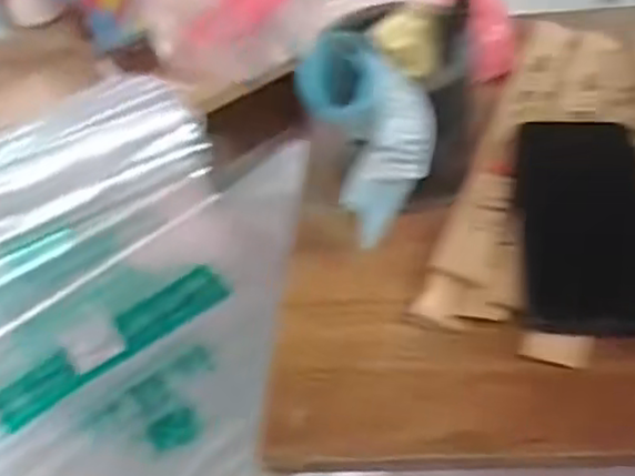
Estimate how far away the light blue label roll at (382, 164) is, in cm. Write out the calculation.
Opposite edges: (316, 38), (389, 228)
Physical span ≈ 10.9 cm
Span in pixels = sqrt((389 - 316)^2 + (228 - 38)^2) = 204 px
Focal length ≈ 760 px
Distance from the camera = focal length * physical span / span in pixels = 760 * 10.9 / 204 = 40.6 cm
